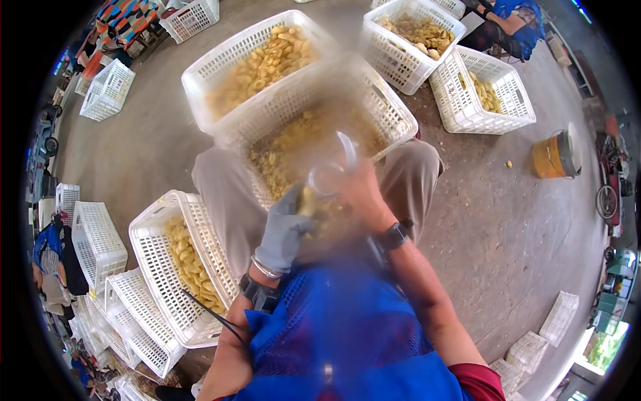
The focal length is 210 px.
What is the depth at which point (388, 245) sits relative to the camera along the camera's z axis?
0.32 metres

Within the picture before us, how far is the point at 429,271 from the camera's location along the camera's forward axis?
0.33 metres

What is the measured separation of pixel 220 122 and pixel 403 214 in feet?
1.82

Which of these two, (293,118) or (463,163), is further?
(463,163)

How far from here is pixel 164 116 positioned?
715 mm

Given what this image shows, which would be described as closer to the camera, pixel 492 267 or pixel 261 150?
pixel 261 150

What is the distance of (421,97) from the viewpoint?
83.4cm

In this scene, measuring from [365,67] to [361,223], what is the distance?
0.51 metres

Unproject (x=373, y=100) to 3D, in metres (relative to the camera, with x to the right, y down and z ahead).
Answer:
(0.121, -0.368, 0.633)

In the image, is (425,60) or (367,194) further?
(425,60)

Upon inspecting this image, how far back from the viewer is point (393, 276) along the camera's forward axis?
319 mm

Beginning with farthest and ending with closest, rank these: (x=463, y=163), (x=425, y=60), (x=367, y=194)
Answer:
(x=463, y=163)
(x=425, y=60)
(x=367, y=194)

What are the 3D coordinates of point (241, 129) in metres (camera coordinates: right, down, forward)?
(-0.318, -0.253, 0.586)

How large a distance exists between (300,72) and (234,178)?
0.39 meters

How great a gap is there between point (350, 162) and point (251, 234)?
24.2 cm

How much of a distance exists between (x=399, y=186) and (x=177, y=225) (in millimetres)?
853

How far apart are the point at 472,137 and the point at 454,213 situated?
1.431 feet

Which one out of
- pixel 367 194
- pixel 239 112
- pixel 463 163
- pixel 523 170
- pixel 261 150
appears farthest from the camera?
pixel 523 170

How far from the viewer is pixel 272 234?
0.990 feet

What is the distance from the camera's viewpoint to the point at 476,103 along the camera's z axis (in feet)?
1.92

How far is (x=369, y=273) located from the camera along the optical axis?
0.32 m

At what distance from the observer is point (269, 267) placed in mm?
297

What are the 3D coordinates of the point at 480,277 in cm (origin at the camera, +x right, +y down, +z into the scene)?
(77.8, 38.6, 87.7)
